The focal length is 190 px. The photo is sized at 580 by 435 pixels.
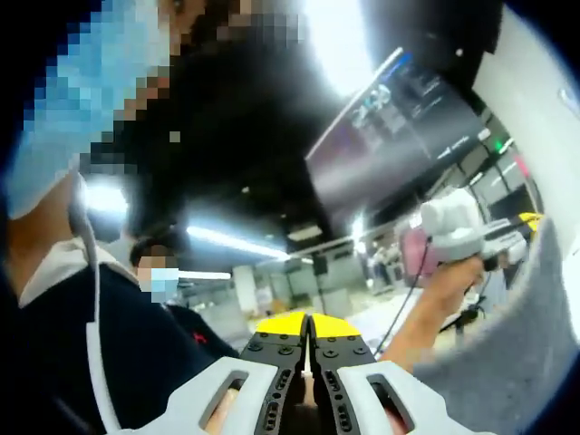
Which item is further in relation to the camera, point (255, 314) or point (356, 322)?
point (255, 314)

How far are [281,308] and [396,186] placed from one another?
505.8 centimetres

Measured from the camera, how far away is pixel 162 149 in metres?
1.734

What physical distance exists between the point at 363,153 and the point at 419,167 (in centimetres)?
18.7

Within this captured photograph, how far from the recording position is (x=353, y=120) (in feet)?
1.737

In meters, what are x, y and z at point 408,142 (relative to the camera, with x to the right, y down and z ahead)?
(0.266, -0.209, 0.398)

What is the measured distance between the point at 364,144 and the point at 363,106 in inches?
4.91

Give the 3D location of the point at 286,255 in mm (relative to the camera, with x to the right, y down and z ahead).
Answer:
(-429, 812, 5300)

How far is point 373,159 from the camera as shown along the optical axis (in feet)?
1.663

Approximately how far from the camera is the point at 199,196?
8.650 ft

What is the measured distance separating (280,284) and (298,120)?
13.860ft

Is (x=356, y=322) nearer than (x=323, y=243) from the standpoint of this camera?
Yes

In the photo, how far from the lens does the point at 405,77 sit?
0.336m

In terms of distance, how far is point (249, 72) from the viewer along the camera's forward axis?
1348 mm

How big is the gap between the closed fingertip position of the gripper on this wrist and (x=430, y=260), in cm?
44.2

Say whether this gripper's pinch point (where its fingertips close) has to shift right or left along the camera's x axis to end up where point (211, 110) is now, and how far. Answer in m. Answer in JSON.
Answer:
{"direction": "left", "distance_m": 0.969}

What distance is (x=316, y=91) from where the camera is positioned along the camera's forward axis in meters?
1.739

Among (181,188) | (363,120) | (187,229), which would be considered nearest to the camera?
(363,120)

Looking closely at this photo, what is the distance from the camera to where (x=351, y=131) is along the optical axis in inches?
21.75

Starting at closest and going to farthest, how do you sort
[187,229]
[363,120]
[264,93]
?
[363,120] < [264,93] < [187,229]

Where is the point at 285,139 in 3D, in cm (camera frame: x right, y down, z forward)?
(-20.9, -111.2, 227.8)

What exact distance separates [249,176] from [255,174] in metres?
0.085

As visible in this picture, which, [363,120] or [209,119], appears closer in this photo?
[363,120]

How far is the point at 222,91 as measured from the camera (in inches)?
56.66

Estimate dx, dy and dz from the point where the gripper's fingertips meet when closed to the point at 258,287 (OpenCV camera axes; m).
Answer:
(-1.224, 1.667, 4.944)

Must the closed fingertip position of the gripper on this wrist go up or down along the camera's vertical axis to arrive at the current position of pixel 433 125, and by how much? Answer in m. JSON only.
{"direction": "up", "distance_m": 0.289}

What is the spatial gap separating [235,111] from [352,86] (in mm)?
1329
